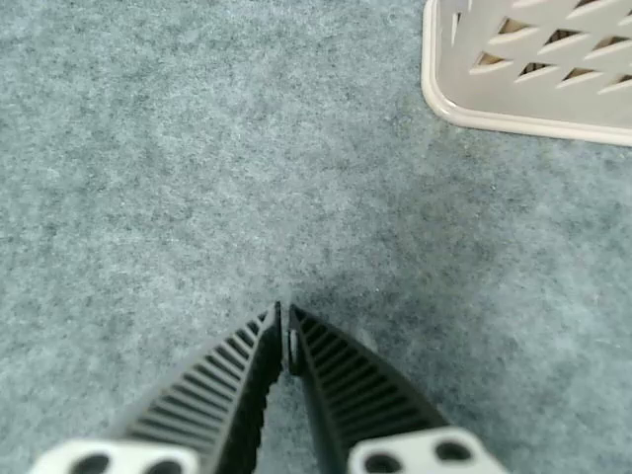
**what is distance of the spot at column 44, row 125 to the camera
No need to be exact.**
From where the picture was taken, the spot at column 44, row 125 is about 6 inches away.

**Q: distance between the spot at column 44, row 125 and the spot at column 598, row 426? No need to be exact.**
The estimated distance from the spot at column 598, row 426 to the spot at column 44, row 125 is 9 inches.

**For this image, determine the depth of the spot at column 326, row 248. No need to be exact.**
The distance from the camera to the spot at column 326, row 248 is 6 inches.

